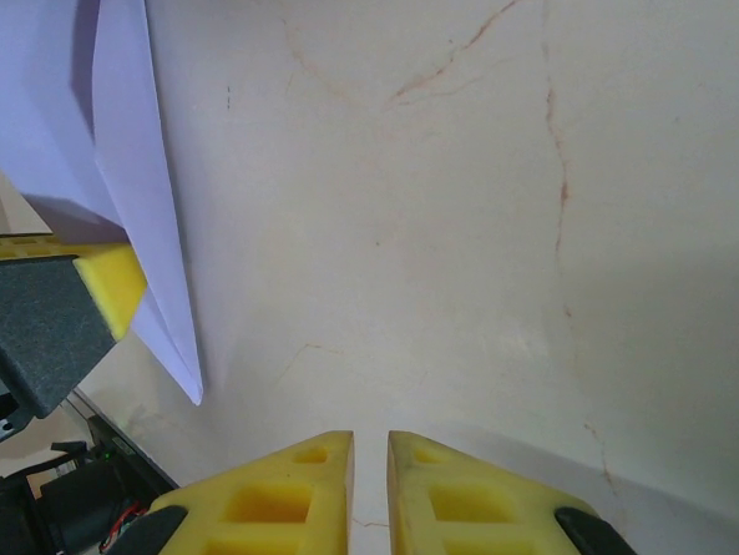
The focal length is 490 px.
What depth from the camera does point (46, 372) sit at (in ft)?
0.540

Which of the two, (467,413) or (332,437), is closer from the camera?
(332,437)

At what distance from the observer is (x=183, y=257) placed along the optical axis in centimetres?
22.2

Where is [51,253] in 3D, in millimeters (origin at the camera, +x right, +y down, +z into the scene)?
(-112, -8, 170)

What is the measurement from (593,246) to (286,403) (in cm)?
13.5

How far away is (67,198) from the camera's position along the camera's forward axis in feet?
0.625

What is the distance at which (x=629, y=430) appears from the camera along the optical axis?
93mm

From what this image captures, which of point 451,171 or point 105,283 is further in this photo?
point 105,283

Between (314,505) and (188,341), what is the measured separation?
171 mm

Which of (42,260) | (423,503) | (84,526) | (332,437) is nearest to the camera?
(423,503)

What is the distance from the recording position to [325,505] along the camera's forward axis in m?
0.065

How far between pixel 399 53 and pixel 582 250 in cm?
5.7

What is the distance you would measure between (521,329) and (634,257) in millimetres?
28

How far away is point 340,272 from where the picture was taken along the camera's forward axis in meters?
0.142

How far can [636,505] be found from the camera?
9.6 cm

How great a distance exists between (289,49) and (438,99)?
5.2 centimetres

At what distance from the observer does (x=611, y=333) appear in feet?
0.296

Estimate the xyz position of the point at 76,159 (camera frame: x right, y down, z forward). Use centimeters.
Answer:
(-11.3, -4.6, 18.7)

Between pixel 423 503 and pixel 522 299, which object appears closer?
pixel 423 503

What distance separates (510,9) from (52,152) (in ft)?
0.582

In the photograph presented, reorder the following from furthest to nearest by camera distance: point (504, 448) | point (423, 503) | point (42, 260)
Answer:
point (42, 260) → point (504, 448) → point (423, 503)

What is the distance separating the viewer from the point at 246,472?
7.4 cm

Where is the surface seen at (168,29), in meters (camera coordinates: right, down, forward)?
(-0.073, -0.091, 0.177)
